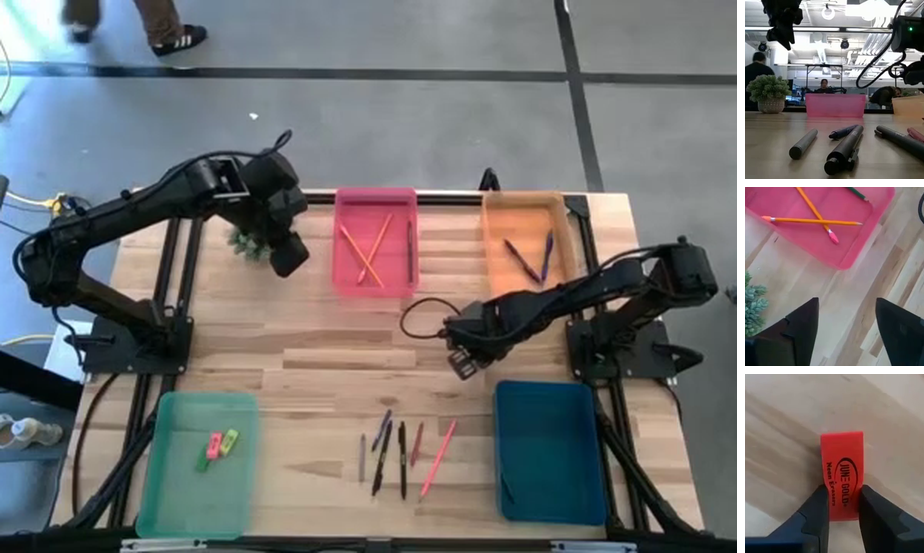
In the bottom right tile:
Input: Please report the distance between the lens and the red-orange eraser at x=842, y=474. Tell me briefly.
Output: In camera coordinates, the red-orange eraser at x=842, y=474 has a depth of 0.10 metres.
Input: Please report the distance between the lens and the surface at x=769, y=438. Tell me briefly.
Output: In camera coordinates, the surface at x=769, y=438 has a depth of 0.10 metres.
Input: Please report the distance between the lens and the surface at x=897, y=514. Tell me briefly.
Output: In camera coordinates, the surface at x=897, y=514 has a depth of 0.07 metres.
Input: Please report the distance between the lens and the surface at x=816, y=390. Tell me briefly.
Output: In camera coordinates, the surface at x=816, y=390 has a depth of 0.10 metres.
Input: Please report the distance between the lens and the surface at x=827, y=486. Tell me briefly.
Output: In camera coordinates, the surface at x=827, y=486 has a depth of 0.10 metres.
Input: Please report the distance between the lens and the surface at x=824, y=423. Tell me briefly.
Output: In camera coordinates, the surface at x=824, y=423 has a depth of 0.10 metres.
